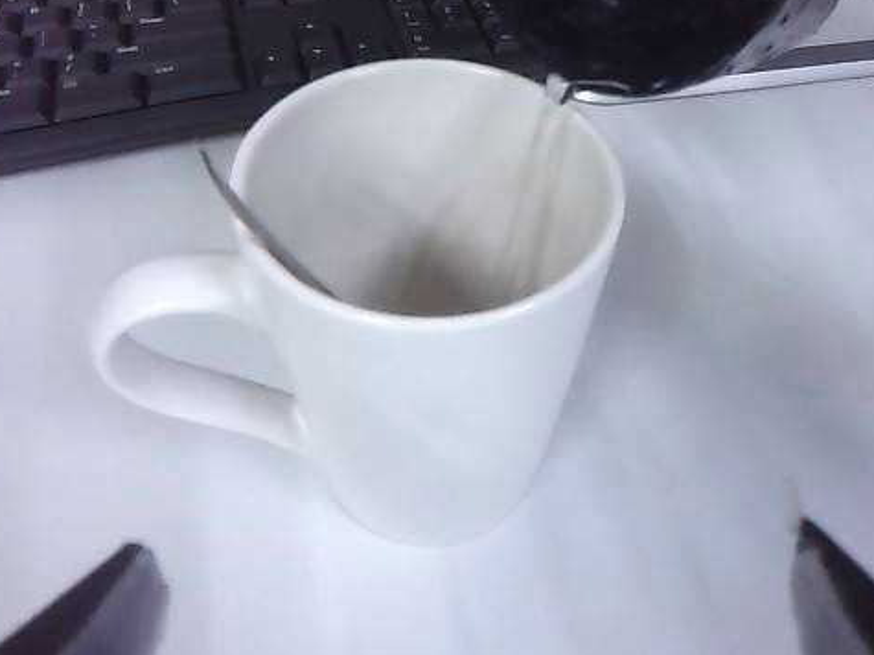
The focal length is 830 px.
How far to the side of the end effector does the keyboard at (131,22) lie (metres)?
Left by 0.174 m.

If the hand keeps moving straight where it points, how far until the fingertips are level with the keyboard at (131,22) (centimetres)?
29.4 cm.

